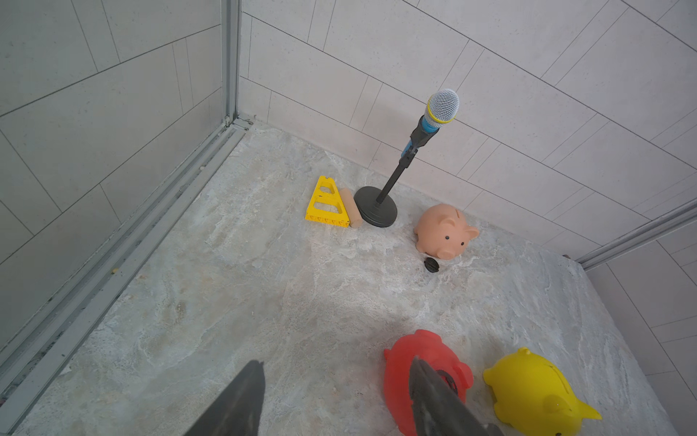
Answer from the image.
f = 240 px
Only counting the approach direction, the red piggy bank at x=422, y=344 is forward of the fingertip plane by 0.168m.
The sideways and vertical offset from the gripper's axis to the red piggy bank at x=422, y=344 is 0.116m right and 0.194m down.
